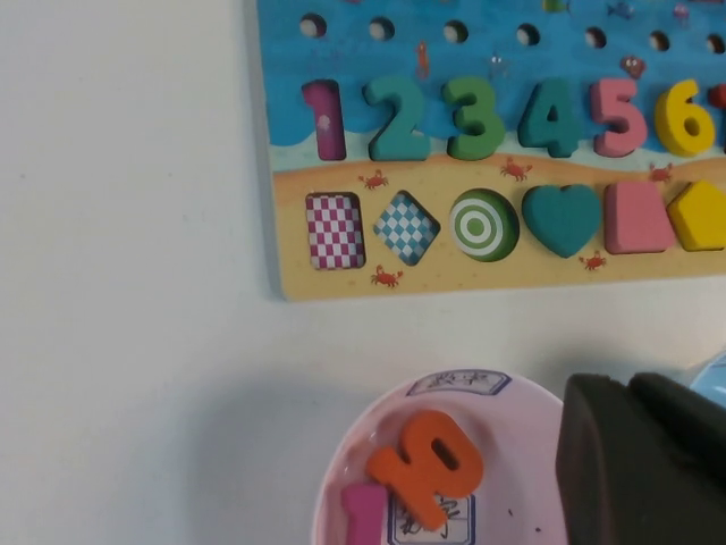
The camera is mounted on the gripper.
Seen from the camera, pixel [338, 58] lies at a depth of 31.9 cm.
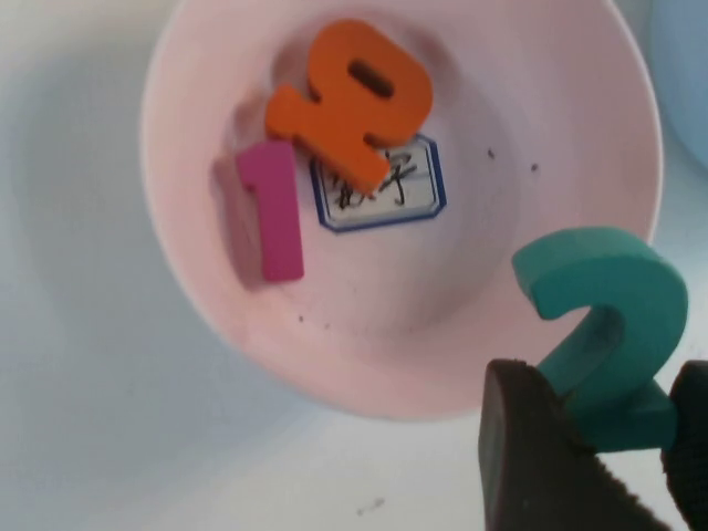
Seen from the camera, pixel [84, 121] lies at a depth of 19.0 cm.
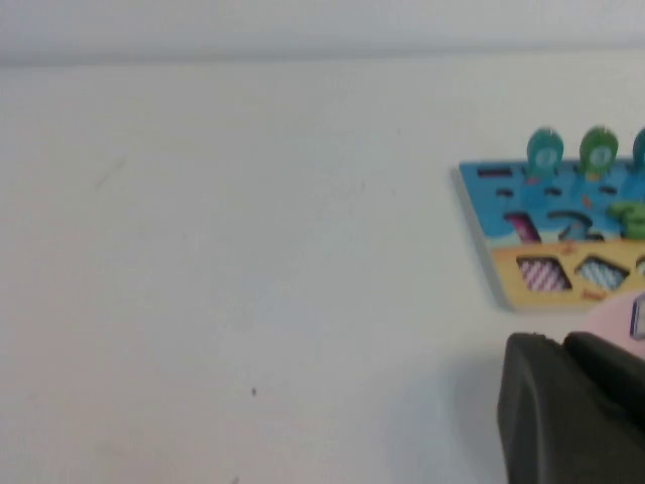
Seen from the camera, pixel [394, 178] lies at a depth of 47.0 cm.
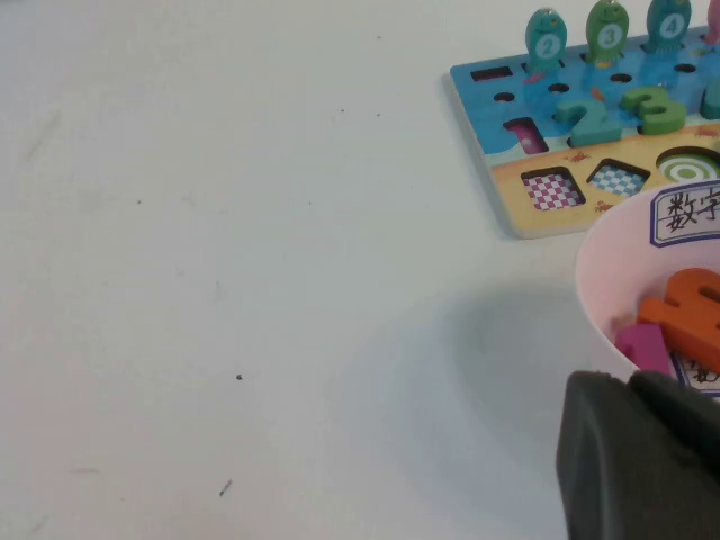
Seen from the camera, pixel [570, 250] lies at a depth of 31.6 cm.
